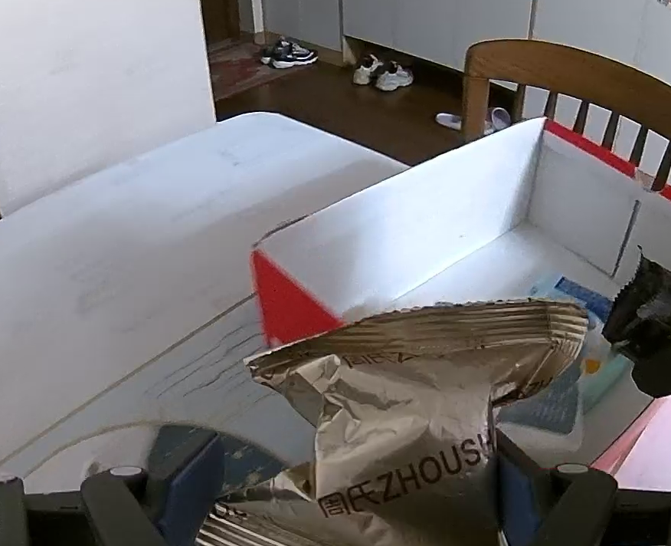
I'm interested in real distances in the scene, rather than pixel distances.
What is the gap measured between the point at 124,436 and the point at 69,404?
59mm

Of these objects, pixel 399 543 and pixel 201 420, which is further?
pixel 201 420

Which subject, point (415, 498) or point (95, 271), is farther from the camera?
point (95, 271)

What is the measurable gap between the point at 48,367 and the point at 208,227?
19.0 centimetres

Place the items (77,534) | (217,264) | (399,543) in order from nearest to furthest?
(77,534)
(399,543)
(217,264)

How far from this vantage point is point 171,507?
89 millimetres

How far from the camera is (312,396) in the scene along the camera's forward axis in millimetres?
126

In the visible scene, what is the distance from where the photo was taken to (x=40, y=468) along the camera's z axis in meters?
0.270

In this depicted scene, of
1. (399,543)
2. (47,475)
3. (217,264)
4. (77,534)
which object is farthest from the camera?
(217,264)

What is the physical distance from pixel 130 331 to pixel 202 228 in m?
0.122

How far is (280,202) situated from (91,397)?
0.243 metres

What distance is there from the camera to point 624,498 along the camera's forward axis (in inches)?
3.01

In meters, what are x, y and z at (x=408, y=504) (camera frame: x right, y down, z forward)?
(0.017, 0.055, 0.104)

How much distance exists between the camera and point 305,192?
1.511ft

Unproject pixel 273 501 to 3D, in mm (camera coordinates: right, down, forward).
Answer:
(-16, 57, 110)

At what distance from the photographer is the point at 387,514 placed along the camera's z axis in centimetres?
10.5

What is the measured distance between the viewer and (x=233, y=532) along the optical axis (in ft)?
0.357

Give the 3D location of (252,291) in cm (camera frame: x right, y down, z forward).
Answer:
(-6.5, 1.4, 37.3)

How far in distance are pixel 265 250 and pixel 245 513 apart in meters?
0.169

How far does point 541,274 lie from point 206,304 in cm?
27.0

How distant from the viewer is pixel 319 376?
0.415ft

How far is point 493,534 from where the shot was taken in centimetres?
9.9

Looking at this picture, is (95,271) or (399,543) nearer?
(399,543)
